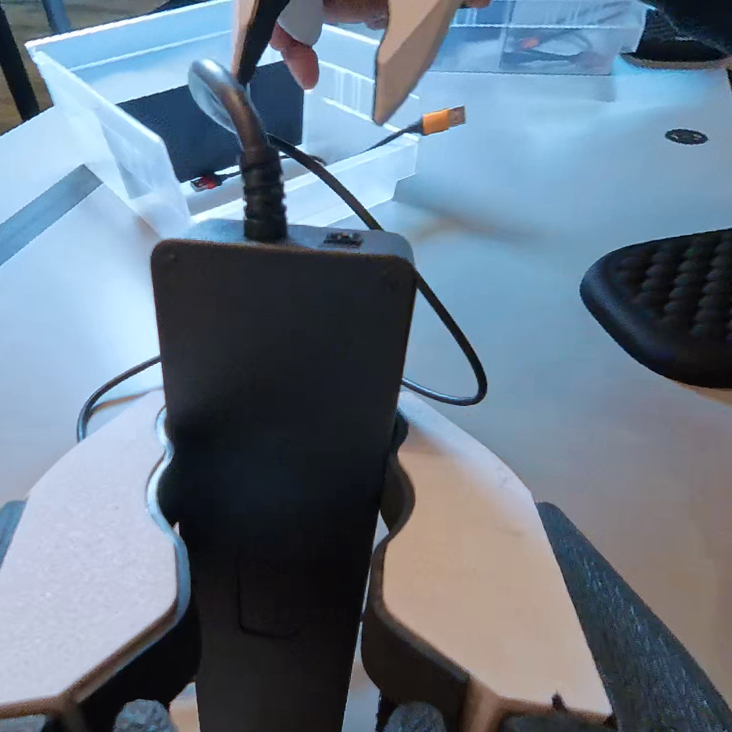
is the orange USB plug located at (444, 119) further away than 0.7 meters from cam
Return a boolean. False
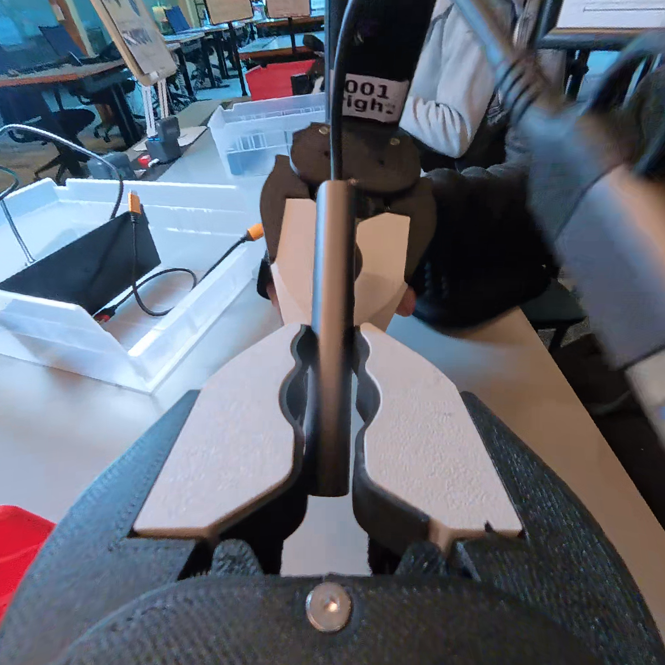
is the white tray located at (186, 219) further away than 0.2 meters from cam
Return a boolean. True
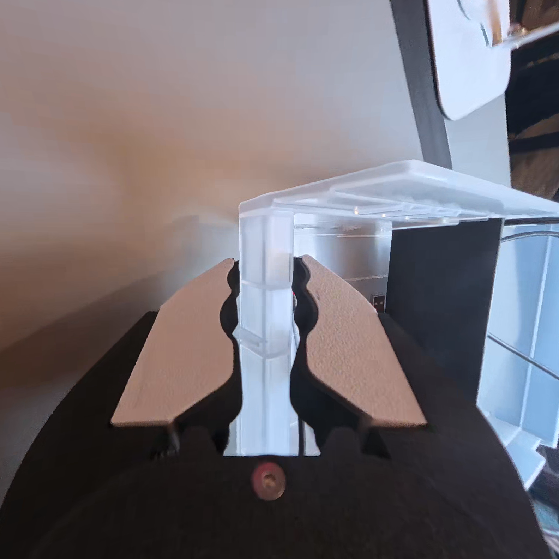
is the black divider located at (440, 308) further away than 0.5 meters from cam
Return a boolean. False
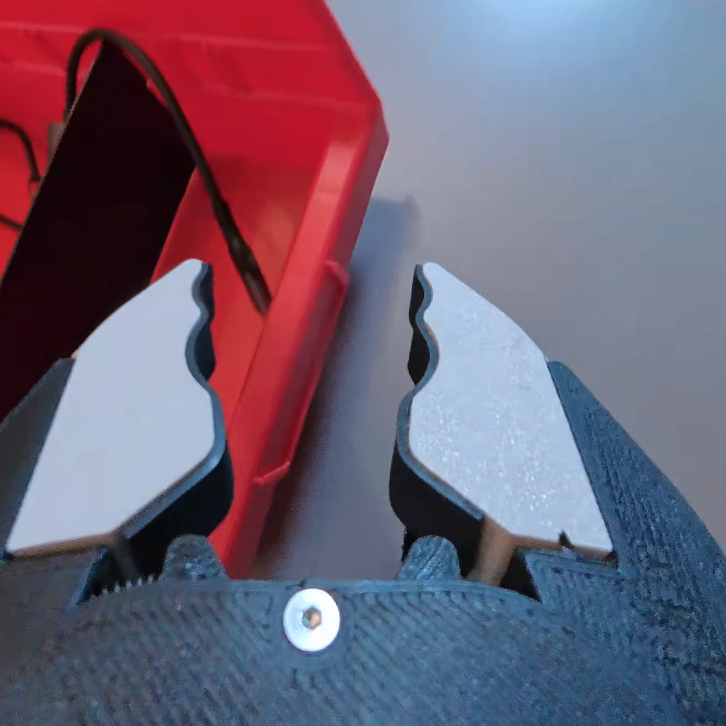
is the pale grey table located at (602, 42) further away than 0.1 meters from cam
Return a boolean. True
